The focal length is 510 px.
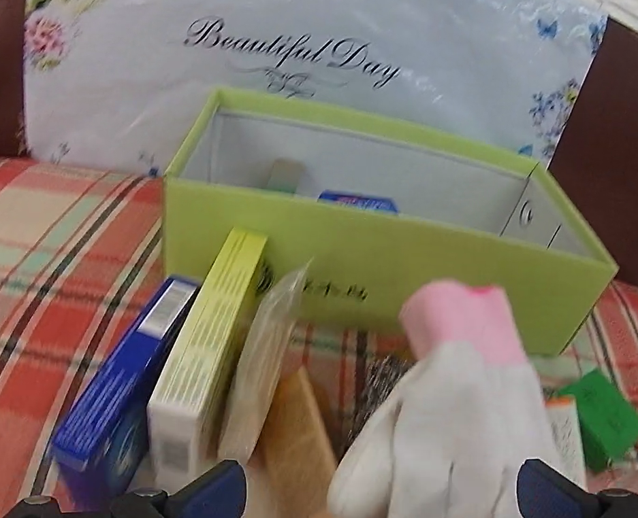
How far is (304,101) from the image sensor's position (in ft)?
1.293

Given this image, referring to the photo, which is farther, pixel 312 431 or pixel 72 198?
pixel 72 198

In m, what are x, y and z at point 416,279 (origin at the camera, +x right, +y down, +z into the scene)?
(0.058, 0.012, 0.297)

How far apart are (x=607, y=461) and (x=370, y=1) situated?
37.1 centimetres

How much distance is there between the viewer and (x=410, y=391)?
0.634ft

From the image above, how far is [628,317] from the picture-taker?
406mm

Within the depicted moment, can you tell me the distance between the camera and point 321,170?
0.421 meters

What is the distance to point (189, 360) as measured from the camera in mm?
192

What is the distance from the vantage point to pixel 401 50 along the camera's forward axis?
381mm

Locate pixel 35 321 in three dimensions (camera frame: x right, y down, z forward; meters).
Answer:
(-0.172, 0.030, 0.270)

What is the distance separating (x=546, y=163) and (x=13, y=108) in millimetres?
505

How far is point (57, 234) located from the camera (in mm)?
339

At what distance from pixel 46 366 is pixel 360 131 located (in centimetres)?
29.0

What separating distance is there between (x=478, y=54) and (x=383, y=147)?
0.368 feet

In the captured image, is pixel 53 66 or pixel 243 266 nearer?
pixel 243 266

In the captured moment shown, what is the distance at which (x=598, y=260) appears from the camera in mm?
301

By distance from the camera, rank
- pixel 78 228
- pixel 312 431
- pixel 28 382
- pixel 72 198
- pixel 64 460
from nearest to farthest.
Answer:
pixel 64 460, pixel 312 431, pixel 28 382, pixel 78 228, pixel 72 198
